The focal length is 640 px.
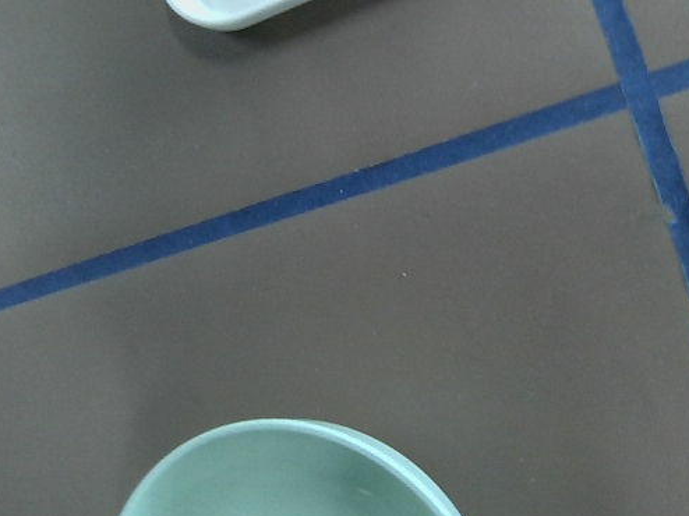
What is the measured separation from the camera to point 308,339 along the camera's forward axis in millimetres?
261

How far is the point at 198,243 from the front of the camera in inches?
10.90

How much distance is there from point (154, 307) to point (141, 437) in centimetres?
5.6

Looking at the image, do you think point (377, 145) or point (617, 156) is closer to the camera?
point (617, 156)

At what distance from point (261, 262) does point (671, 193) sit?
0.512 feet

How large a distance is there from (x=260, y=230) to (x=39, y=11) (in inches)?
6.23

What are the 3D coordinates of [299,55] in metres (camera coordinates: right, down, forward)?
(-0.019, -0.084, 0.263)

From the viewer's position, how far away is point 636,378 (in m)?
0.223

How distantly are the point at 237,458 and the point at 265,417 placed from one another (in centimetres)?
4.4

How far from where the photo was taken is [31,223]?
0.999 feet

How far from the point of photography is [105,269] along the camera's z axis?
29.1 cm

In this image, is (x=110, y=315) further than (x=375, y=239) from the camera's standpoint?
Yes

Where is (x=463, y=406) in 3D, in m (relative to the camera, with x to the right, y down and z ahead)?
(0.044, 0.055, 0.241)

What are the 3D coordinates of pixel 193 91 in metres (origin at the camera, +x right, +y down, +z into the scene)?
(-0.066, -0.073, 0.278)

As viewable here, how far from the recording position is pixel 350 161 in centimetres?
25.6

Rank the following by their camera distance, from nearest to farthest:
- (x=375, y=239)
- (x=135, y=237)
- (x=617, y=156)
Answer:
(x=617, y=156) → (x=375, y=239) → (x=135, y=237)

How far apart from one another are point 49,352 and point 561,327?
8.85 inches

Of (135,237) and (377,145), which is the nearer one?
(377,145)

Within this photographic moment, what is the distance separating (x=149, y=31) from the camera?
286mm

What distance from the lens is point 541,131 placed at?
0.765ft

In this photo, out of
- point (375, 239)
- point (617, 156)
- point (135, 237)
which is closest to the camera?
point (617, 156)

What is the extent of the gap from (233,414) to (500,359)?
112mm

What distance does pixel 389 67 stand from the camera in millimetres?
251
